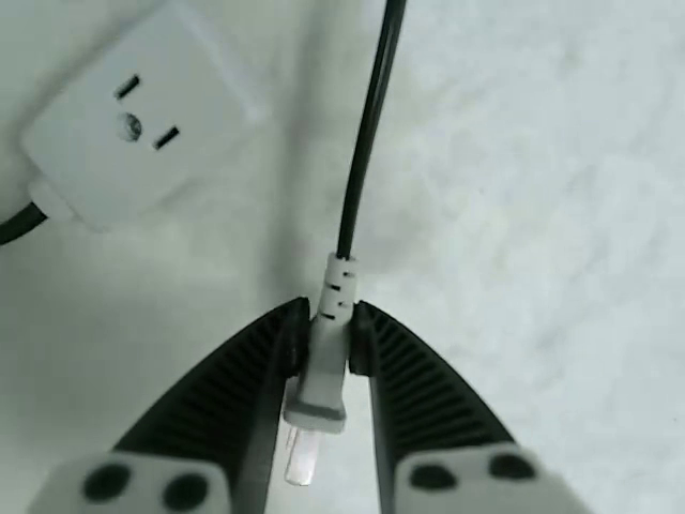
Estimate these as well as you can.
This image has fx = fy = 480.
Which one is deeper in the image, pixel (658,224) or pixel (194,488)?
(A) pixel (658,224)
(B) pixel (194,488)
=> (A)
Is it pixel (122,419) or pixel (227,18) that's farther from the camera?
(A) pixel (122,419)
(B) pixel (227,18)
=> (A)
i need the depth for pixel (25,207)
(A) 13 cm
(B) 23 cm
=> (A)
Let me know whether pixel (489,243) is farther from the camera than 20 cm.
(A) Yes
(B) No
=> (B)
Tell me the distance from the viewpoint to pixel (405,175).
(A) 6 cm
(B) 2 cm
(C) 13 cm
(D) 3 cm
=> (C)
